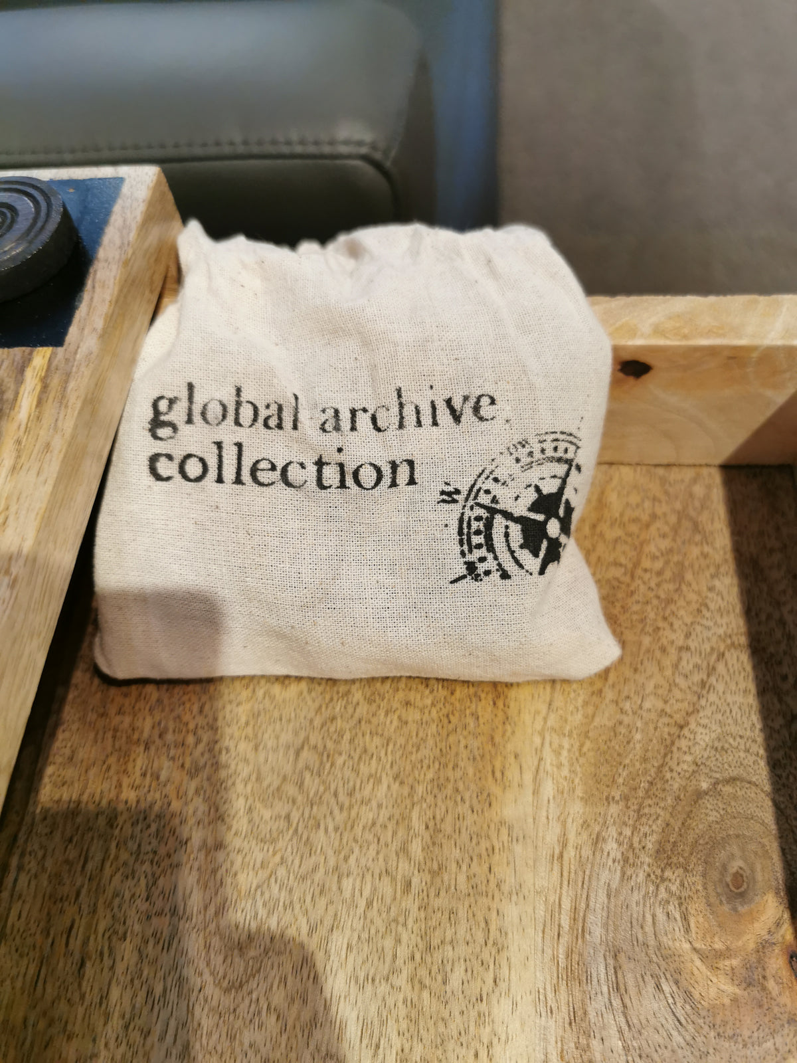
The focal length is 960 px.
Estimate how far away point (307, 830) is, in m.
0.23
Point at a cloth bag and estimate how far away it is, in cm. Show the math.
Position in the image: (358, 465)
Edge pixels: (95, 571), (609, 363)
Span in pixels = sqrt((609 - 95)^2 + (571 - 363)^2) = 554 px
Actual span: about 13.0 cm
Depth = focal length * actual span / span in pixels = 960 * 13.0 / 554 = 22.5 cm
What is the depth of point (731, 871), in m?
0.22
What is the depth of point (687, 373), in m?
0.25
